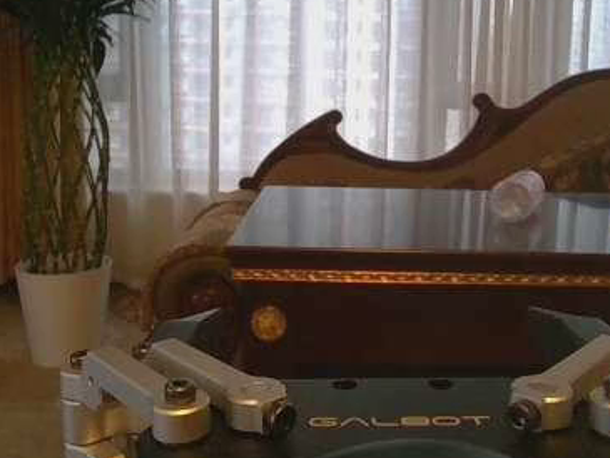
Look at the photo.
Estimate depth: the surface at column 602, row 258.
(A) 0.8 m
(B) 1.6 m
=> (A)
Estimate depth: the surface at column 510, row 137.
(A) 3.5 m
(B) 2.4 m
=> (B)
Estimate depth: the surface at column 415, row 162.
(A) 0.8 m
(B) 2.4 m
(C) 1.4 m
=> (B)
Estimate depth: the surface at column 473, row 360.
(A) 0.8 m
(B) 2.0 m
(C) 1.3 m
=> (A)
Estimate depth: the surface at column 203, row 259.
(A) 0.5 m
(B) 1.6 m
(C) 0.9 m
=> (B)
Estimate depth: the surface at column 224, row 293.
(A) 3.0 m
(B) 1.6 m
=> (B)
